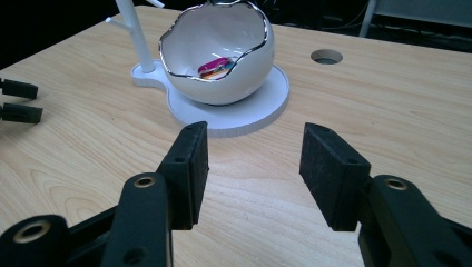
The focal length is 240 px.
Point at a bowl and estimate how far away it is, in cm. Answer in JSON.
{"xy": [217, 41], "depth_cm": 34.0}
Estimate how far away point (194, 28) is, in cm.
31.8
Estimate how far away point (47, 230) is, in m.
0.054
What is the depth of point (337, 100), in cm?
31.5
